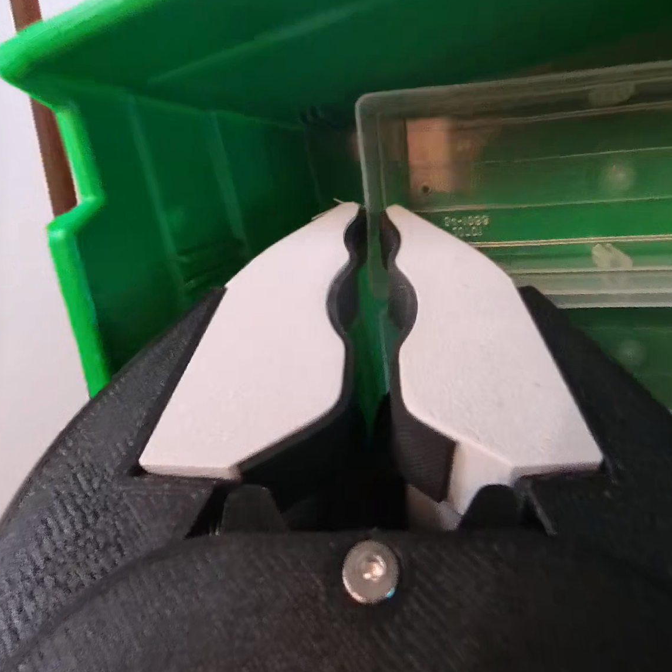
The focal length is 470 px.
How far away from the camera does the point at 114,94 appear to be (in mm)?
101

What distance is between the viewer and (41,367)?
0.834ft

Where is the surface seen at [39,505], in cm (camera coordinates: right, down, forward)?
(-3.6, 1.9, 6.8)

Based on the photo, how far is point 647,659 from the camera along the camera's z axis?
0.048 m

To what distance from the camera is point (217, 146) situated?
0.130 m

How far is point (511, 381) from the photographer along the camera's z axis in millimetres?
76

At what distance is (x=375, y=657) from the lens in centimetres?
5.0

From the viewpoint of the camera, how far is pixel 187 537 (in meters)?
0.063

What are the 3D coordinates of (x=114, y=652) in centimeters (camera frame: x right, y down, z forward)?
(-2.0, 2.8, 5.3)

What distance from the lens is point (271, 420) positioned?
0.243 ft

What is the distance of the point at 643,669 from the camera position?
0.155 ft
